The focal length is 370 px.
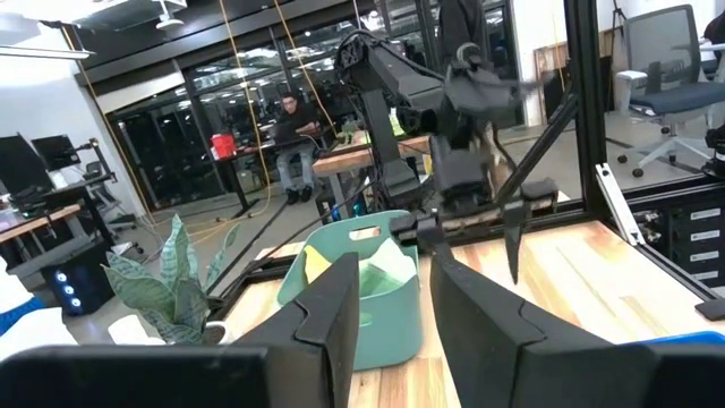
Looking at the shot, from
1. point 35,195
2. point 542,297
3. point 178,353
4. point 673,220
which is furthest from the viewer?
point 35,195

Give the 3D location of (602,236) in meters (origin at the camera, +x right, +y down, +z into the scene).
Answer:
(0.413, 0.050, 0.633)

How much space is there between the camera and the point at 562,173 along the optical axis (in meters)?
3.14

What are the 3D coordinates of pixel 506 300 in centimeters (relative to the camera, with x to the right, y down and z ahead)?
(2.9, 1.9, 7.4)

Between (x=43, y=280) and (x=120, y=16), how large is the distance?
3008 millimetres

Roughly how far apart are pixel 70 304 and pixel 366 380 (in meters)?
3.62

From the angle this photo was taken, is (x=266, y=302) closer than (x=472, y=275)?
No

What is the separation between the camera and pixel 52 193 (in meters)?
3.36

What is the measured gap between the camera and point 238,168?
4.80 meters

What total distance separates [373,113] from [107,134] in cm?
543.5

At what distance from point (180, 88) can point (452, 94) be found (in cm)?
517.1

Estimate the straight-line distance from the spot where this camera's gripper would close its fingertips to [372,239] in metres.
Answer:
0.57

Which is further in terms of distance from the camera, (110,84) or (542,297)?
(110,84)

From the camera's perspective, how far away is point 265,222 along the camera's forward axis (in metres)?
4.00

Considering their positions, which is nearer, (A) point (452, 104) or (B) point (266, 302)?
(A) point (452, 104)

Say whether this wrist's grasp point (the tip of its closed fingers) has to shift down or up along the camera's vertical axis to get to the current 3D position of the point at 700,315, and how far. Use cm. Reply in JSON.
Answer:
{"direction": "down", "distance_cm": 10.6}

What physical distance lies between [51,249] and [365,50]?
3.88 metres

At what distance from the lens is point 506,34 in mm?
4500

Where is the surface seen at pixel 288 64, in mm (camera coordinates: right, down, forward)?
(-951, -1783, 4547)

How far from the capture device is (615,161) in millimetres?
3145

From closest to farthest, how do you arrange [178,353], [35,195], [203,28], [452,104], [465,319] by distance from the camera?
[178,353] < [465,319] < [452,104] < [35,195] < [203,28]

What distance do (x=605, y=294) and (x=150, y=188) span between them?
18.465 ft

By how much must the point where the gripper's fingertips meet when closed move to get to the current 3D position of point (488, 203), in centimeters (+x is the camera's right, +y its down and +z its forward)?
(12.6, -2.4, 29.4)

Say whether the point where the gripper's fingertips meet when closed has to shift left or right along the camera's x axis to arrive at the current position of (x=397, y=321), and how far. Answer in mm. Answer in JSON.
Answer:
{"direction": "right", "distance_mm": 30}

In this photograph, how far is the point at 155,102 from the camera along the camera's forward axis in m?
4.76

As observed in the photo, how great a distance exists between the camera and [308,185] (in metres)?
4.53

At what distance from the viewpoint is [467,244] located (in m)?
0.73
